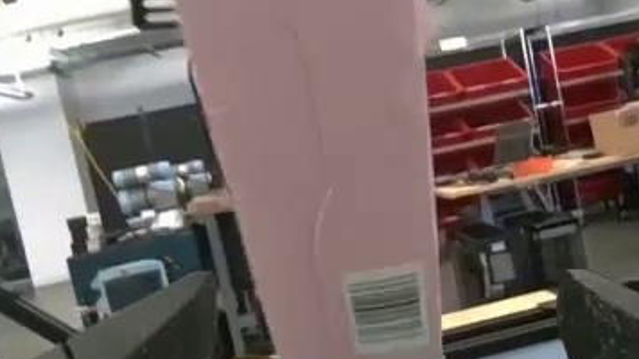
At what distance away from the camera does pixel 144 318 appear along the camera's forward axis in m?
0.083

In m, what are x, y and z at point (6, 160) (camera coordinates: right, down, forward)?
(-2.472, -0.147, 4.601)

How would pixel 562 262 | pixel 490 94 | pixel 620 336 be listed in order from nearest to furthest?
pixel 620 336 → pixel 562 262 → pixel 490 94

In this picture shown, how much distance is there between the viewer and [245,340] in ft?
9.374

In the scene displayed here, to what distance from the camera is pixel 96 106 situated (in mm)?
4628

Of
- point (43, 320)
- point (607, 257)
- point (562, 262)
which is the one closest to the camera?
point (43, 320)

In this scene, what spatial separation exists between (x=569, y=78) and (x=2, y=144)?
14.541 ft

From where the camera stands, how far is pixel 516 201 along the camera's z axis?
10.840 feet

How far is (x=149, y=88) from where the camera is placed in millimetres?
4624

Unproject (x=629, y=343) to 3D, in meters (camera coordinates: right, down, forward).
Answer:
(0.045, 0.024, 0.083)

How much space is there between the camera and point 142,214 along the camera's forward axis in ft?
9.355

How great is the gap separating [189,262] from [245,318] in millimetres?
412

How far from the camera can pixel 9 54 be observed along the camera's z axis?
4.537 m

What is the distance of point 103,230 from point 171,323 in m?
3.024

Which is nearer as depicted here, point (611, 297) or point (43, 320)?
point (611, 297)

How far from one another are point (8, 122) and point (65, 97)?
19.08 inches

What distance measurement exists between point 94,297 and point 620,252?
10.236ft

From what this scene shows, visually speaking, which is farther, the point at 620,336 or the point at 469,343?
the point at 469,343

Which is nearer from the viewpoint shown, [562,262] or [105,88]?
[562,262]

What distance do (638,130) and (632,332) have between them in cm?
336.3

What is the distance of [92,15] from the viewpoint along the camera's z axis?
4535 millimetres

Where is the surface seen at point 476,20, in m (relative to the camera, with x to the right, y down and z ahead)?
(1.306, -1.317, 4.818)

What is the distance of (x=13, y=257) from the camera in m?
4.620
